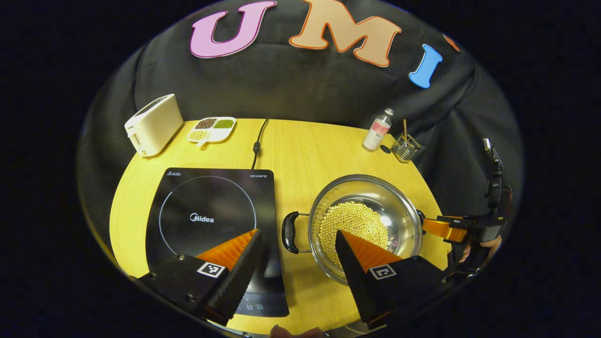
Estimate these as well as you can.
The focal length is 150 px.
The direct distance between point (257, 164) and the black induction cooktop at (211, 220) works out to 216mm.
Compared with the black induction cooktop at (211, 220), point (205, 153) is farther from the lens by 164mm.
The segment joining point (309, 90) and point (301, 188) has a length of 381mm.
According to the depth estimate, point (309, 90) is 457mm from the camera.
